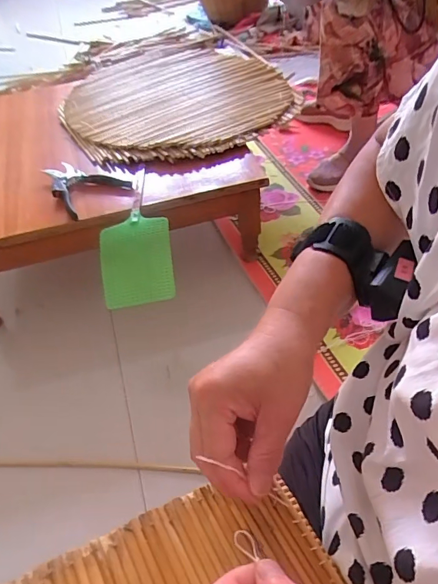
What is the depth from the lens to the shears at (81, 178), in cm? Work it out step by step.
Opposite edges: (68, 214), (131, 181)
Actual span across the line of sight ≈ 14.7 cm
Apparent span = √((131 - 68)² + (214 - 181)²) = 71 px
Focal length ≈ 430 px
Depth = focal length · actual span / apparent span = 430 · 14.7 / 71 = 89.0 cm
